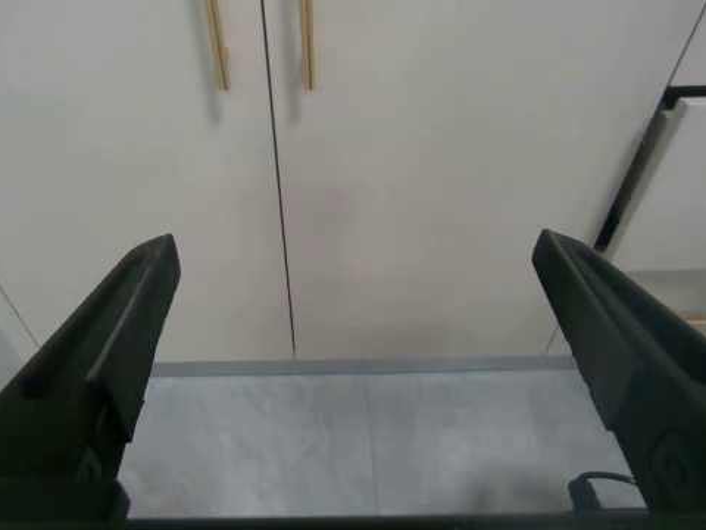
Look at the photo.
Need the farther of point column 605, row 221 and point column 421, row 81 from the camera.
Answer:
point column 605, row 221
What distance is point column 455, row 408 from the camera at (inches)? Just the number.
Answer:
30.9
So how far away from us is point column 81, row 106 in this picture (inches)? Just the number.
Answer:
19.0
In this picture, how far from the camera is point column 291, row 471 (inches)? Just the number.
Answer:
28.2
From the camera, how far is point column 228, row 271 (inches)? Just the number.
Answer:
25.0
How much distance separates the camera from point column 11, row 336 (inches)? Just the number.
Answer:
26.1
